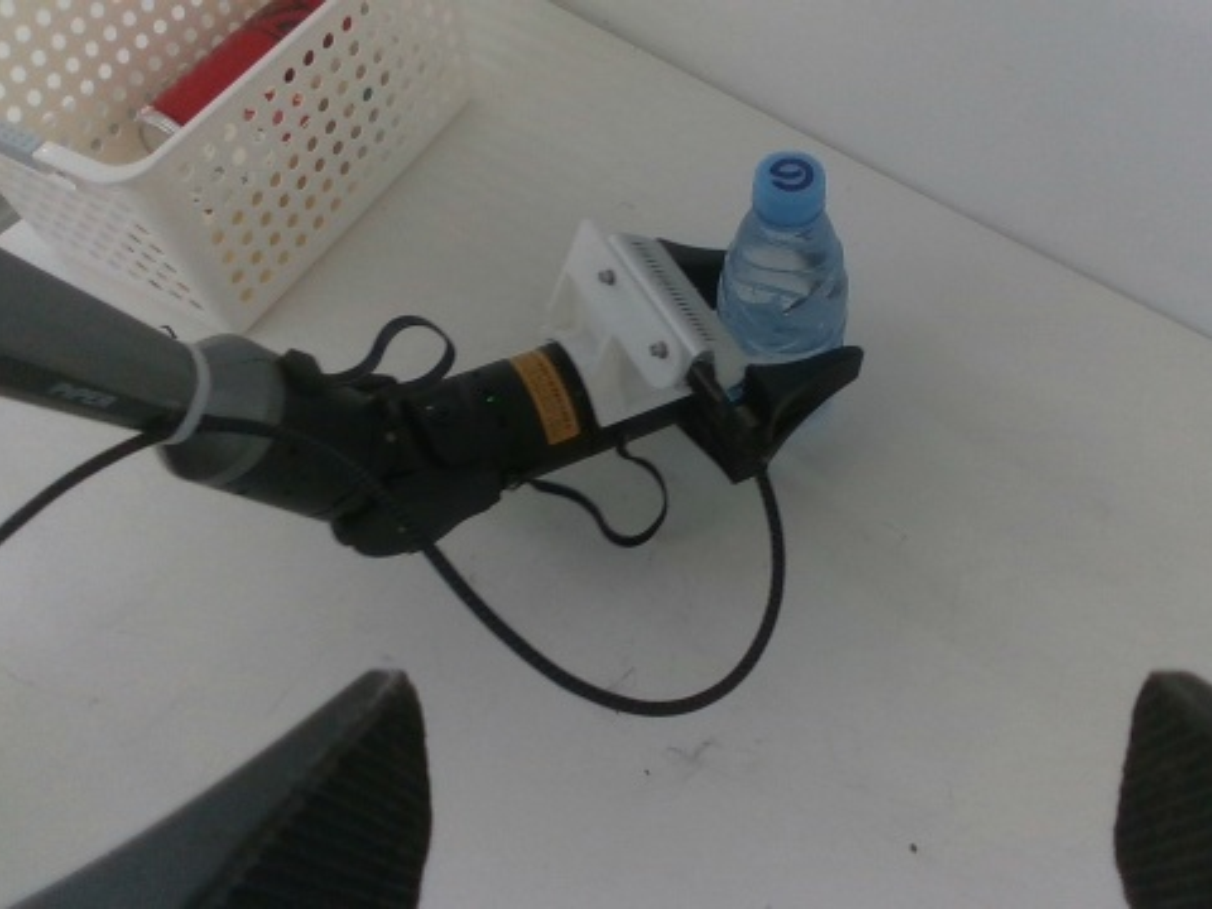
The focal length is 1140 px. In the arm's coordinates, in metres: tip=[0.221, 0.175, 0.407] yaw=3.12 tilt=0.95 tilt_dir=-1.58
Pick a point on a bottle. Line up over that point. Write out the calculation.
Bottle: at (784, 273)
Spot straight below the gripper: below the image
Gap right in the image ≈ 0.021 m
Gap up in the image ≈ 0.323 m
Image right, in the arm's axes = (cos(yaw), sin(yaw)) = (cos(3.12), sin(3.12)) = (-1.000, 0.022)
Image up, in the arm's axes = (-sin(yaw), cos(yaw)) = (-0.022, -1.000)
Move = gap right × image right + gap up × image up = 0.021 × (-1.000, 0.022) + 0.323 × (-0.022, -1.000) = (-0.028, -0.323) m
New position = tip + move = (0.221, 0.175) + (-0.028, -0.323) = (0.193, -0.148) m
Length of the move = √((-0.028)² + (-0.323)²) = 0.324 m
Lined up before moving (within 0.02 m)? 0.324 ≥ 0.02, so no
